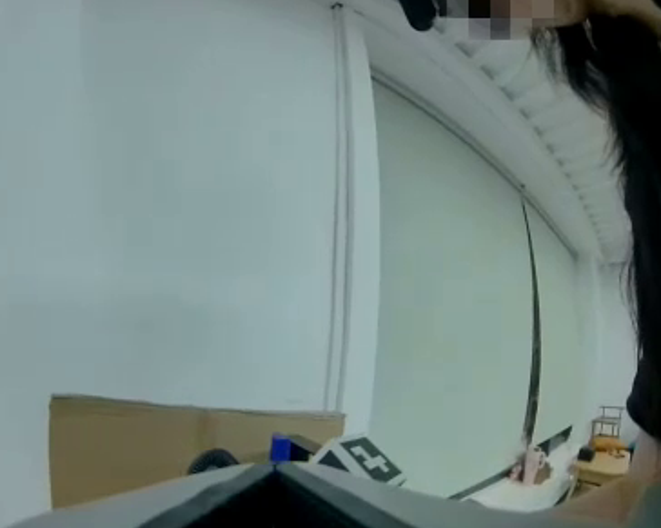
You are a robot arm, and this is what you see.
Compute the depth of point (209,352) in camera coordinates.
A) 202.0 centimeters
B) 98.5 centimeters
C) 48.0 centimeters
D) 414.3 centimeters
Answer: C
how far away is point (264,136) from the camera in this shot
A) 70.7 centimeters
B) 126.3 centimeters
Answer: A
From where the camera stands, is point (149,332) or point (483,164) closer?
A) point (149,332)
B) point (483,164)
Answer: A
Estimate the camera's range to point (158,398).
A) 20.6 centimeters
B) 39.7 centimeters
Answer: B
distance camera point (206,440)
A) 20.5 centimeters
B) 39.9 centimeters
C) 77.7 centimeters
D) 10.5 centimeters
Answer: B
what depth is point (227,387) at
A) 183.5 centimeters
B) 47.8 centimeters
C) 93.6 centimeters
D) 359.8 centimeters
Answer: B
